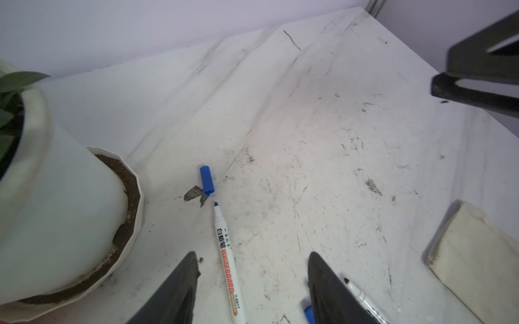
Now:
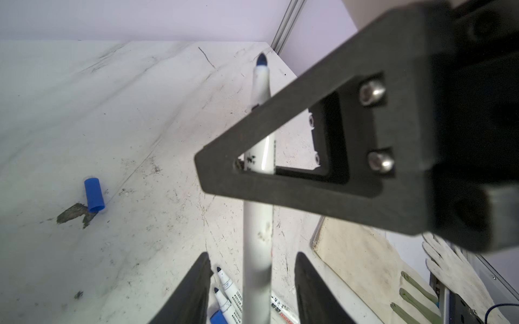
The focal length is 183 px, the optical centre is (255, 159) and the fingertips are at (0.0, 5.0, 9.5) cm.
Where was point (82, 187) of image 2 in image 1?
[198, 173]
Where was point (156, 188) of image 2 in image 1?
[251, 177]
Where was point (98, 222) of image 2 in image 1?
[210, 203]
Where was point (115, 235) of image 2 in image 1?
[222, 215]
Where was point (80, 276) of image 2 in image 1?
[200, 245]
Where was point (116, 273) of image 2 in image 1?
[224, 248]
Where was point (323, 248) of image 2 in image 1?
[444, 267]
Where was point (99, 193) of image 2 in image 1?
[209, 179]
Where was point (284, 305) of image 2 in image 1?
[388, 322]
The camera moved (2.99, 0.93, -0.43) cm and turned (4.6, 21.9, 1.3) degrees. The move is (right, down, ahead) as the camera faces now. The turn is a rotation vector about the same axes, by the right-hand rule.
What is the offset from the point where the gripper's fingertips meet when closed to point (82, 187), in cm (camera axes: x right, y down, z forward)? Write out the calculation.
Same point in image 1: (198, 173)
Lens distortion: small
Without the rotation = (198, 173) rotated by (-4.6, -21.9, -1.3) degrees = (105, 196)
Shift in x = 105 − 82 = 23 px
Pixels from centre = 105 − 255 = -150 px
Depth = (focal length × move right − pixels from centre × move ahead) / shift = (183 × 2.99 − (-150) × (-0.43)) / 23 = (547.17 − 64.5) / 23 = 482.67 / 23 = 21.0 cm
Right of the camera ≈ -19.9 cm
Down from the camera ≈ 3.0 cm
Offset = (right, down, depth) − fingertips = (-19.9, 3.0, 21.0) − (0.0, 5.0, 9.5) = (-19.9, -2.0, 11.5) cm
Between the fingers? no
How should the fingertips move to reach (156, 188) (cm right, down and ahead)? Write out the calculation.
Same point in image 1: (251, 177)
Lens distortion: small
Without the rotation = (251, 177) rotated by (-4.6, -21.9, -1.3) degrees = (177, 195)
Shift in x = 177 − 156 = 21 px
Pixels from centre = 177 − 255 = -78 px
Depth = (focal length × move right − pixels from centre × move ahead) / shift = (183 × 2.99 − (-78) × (-0.43)) / 21 = (547.17 − 33.54) / 21 = 513.63 / 21 = 24.5 cm
Right of the camera ≈ -13.3 cm
Down from the camera ≈ 3.6 cm
Offset = (right, down, depth) − fingertips = (-13.3, 3.6, 24.5) − (0.0, 5.0, 9.5) = (-13.3, -1.4, 15.0) cm
Between the fingers? no
